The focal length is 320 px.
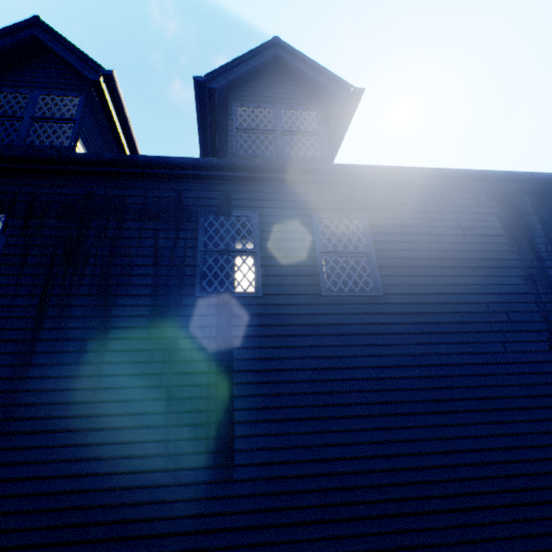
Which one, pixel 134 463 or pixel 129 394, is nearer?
pixel 134 463

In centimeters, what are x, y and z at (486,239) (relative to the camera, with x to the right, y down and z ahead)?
(393, -69, 621)

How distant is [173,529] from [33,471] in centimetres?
183

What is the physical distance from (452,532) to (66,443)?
16.5 feet

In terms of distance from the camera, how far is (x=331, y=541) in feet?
12.9

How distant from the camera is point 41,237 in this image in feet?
16.0

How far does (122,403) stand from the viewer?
163 inches

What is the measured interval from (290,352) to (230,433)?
1381 millimetres

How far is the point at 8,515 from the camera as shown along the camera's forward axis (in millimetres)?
3511

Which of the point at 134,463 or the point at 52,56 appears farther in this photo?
the point at 52,56

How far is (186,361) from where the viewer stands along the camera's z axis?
4.49 m

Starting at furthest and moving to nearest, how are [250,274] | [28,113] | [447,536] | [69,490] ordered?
[250,274] > [28,113] > [447,536] > [69,490]

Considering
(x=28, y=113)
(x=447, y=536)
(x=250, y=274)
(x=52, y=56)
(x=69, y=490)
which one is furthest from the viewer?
(x=250, y=274)

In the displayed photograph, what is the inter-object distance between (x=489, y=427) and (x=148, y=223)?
20.0 feet

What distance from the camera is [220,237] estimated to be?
5.77 m

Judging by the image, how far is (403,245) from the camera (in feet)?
19.3

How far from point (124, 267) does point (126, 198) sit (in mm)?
1323

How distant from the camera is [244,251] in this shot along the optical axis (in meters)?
5.29

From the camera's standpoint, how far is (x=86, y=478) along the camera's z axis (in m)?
3.77

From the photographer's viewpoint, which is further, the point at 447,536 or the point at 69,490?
the point at 447,536

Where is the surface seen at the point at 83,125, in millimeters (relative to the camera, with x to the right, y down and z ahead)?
(-3847, -3006, 6181)

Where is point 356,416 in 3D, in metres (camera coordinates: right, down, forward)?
(1.13, 1.98, 4.56)

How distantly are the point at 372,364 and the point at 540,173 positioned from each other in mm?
5213
